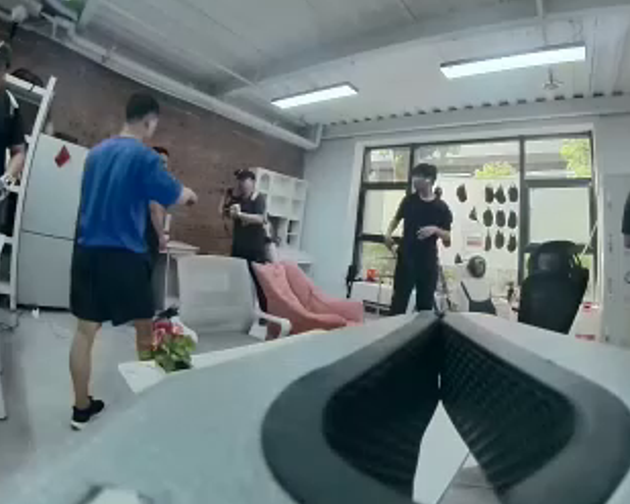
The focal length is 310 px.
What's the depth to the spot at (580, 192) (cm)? roughly 272.3 cm
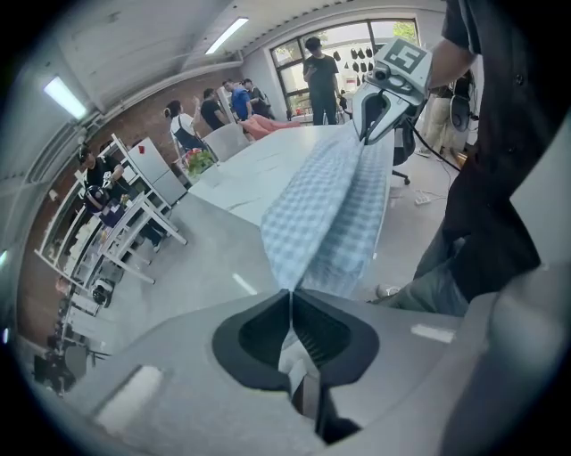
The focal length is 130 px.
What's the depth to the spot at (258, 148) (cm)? roughly 61.6 cm
